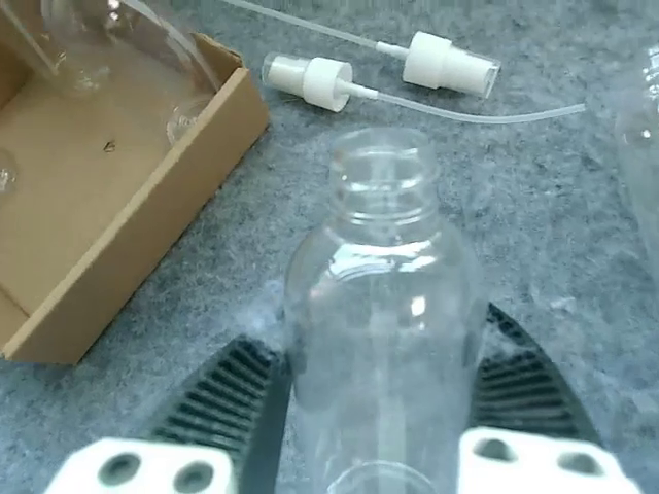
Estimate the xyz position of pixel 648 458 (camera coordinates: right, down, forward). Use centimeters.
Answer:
(11.4, 7.6, 16.5)

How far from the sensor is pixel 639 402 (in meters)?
0.171

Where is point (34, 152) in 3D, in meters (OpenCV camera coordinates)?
(-0.161, -0.051, 0.254)

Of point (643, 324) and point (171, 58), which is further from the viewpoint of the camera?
point (171, 58)

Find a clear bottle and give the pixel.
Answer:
[380, 297]

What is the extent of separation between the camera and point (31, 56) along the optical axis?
0.257m

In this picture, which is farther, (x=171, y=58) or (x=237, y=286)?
(x=171, y=58)

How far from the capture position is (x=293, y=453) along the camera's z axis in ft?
0.608

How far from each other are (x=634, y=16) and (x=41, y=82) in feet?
1.040

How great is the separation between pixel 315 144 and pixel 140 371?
13.2 centimetres

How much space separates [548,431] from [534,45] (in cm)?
20.3

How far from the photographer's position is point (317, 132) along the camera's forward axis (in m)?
0.231

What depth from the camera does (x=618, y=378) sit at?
175 mm

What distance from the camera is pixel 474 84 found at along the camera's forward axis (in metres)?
0.213

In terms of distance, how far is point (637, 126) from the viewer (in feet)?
0.671

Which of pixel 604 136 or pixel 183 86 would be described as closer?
pixel 604 136

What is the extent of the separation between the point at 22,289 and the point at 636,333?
0.896 ft

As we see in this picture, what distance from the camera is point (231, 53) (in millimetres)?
203

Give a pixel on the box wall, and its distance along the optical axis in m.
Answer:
(133, 207), 0.186 m
